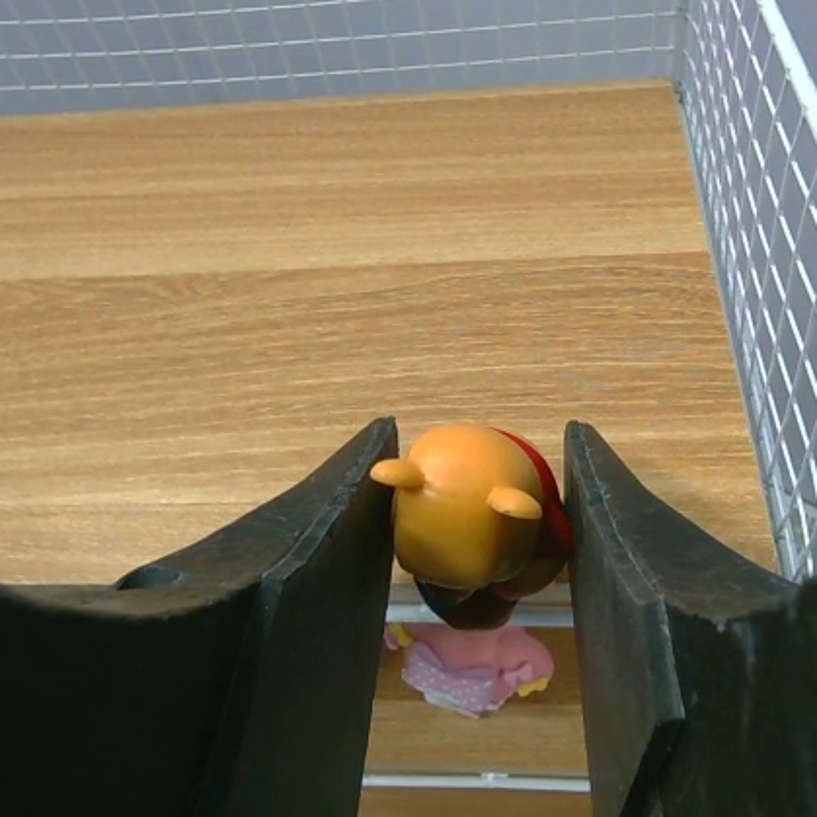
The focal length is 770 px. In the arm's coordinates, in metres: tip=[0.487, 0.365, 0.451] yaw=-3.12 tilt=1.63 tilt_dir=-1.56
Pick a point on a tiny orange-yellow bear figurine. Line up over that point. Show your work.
Tiny orange-yellow bear figurine: at (482, 529)
Where the gripper would land: (532, 695)
Error right in the image ≈ 0.003 m
Error up in the image ≈ -0.030 m (measured parallel to the ground, though from here the point appears above the landing spot)
Image right, in the arm's axes = (cos(yaw), sin(yaw)) = (cos(-3.12), sin(-3.12)) = (-1.000, -0.022)
Image up, in the arm's axes = (-sin(yaw), cos(yaw)) = (0.022, -1.000)
Move = error right × image right + error up × image up = 0.003 × (-1.000, -0.022) + (-0.030) × (0.022, -1.000) = (-0.004, 0.030) m
New position = tip + move = (0.487, 0.365) + (-0.004, 0.030) = (0.483, 0.395) m
Length of the move = √((-0.004)² + 0.030²) = 0.030 m
Lined up to begin with (within 0.02 m)? 0.030 ≥ 0.02, so no
